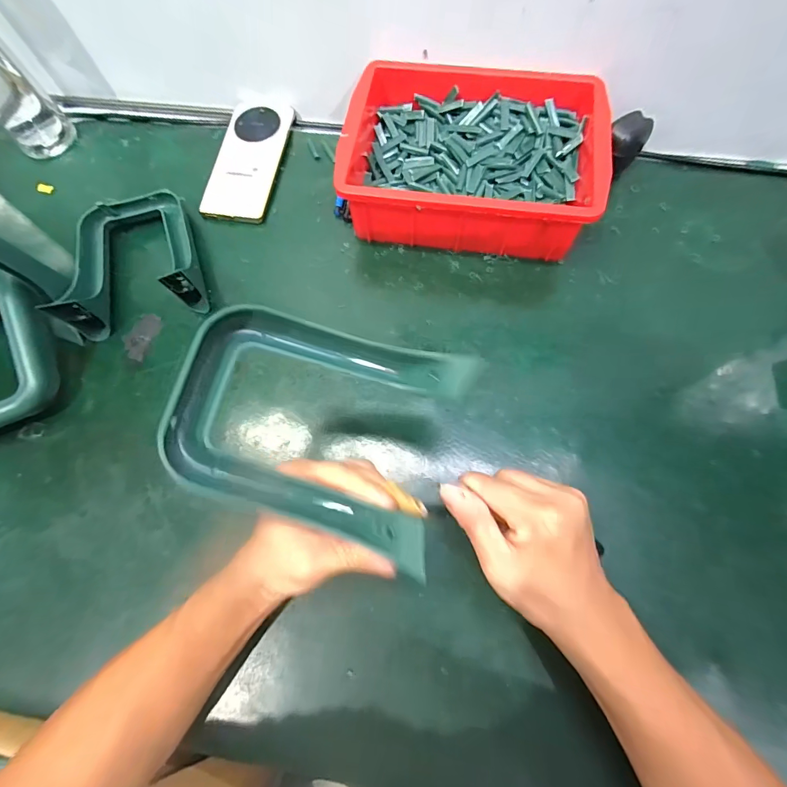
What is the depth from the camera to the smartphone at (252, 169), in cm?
44.1
